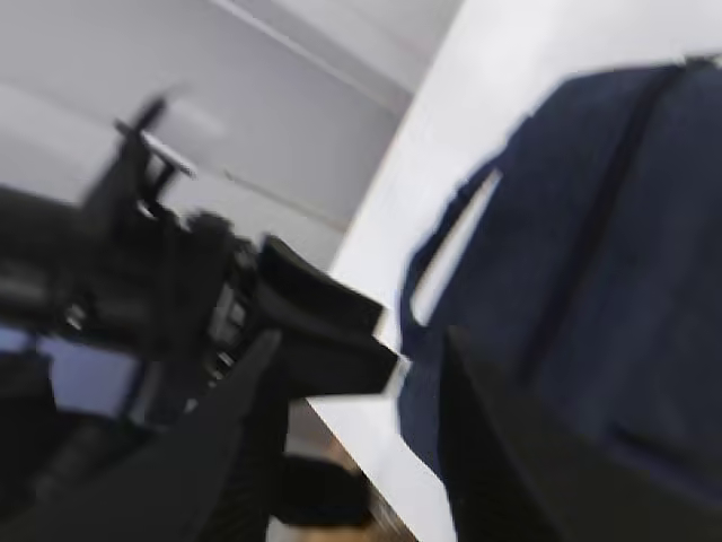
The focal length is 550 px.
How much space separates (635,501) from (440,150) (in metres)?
0.646

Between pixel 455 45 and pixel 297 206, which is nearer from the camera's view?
pixel 455 45

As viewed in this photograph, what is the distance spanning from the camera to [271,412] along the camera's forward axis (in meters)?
0.100

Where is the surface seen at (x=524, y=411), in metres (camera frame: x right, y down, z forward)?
(0.025, 0.025, 0.086)

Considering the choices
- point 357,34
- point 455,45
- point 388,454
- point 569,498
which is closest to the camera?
point 569,498

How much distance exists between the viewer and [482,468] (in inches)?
3.24

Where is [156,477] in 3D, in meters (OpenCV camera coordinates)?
(-0.025, 0.028, 0.068)

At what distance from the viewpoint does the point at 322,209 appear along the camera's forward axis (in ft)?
3.837

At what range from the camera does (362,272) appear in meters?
0.734

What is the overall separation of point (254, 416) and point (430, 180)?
613 millimetres

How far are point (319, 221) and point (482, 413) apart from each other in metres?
1.114

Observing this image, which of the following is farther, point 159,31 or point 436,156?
point 159,31

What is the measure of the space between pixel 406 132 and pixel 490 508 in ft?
2.372

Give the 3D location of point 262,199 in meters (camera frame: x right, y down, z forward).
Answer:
(-0.207, -0.105, 1.130)

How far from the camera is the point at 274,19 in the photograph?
1029 mm

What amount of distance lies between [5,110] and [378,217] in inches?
25.51

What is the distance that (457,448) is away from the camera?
98 millimetres

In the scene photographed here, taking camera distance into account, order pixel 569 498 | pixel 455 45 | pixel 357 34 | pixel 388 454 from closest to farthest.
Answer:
1. pixel 569 498
2. pixel 388 454
3. pixel 455 45
4. pixel 357 34

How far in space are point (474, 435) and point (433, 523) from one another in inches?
17.54

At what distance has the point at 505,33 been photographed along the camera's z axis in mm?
669

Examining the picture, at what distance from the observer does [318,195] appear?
116.0cm

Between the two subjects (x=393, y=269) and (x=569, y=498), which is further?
(x=393, y=269)

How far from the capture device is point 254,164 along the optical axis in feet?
3.578
